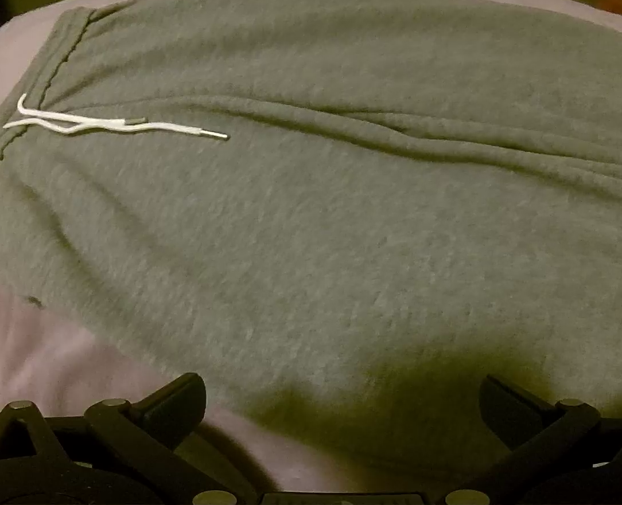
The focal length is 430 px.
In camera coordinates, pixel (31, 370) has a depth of 22 centimeters.
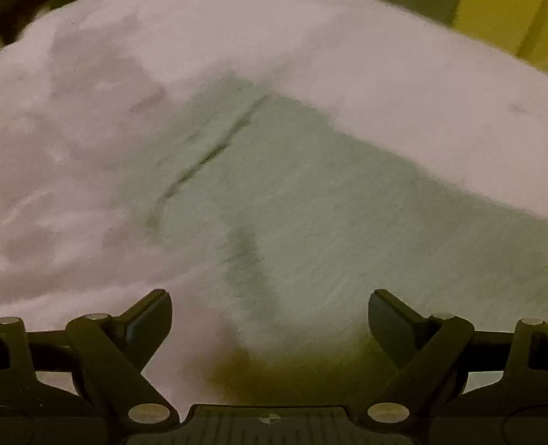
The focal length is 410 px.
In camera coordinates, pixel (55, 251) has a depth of 31 centimeters.
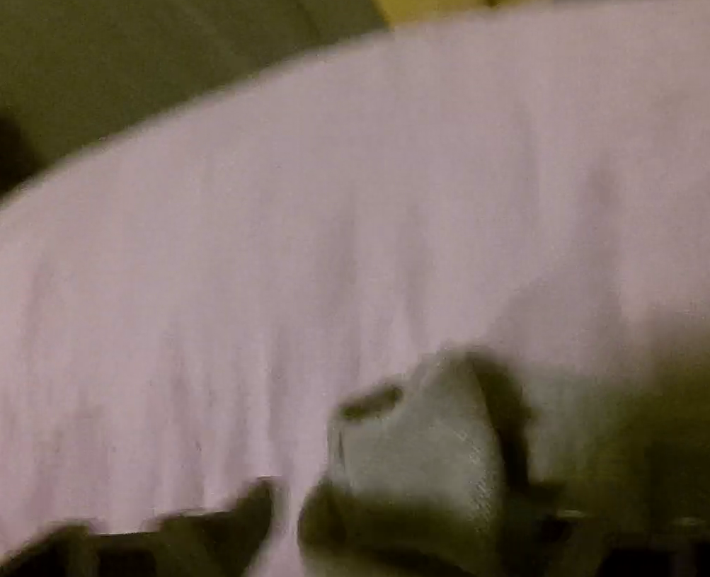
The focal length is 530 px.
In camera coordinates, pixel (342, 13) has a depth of 94 centimeters.
